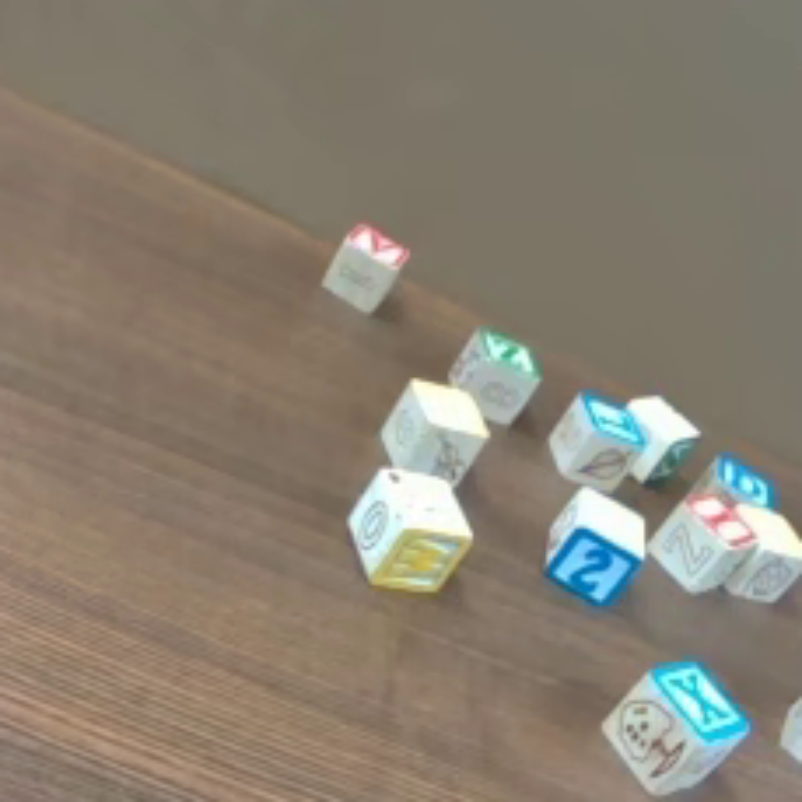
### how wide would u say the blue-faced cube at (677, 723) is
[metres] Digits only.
0.042

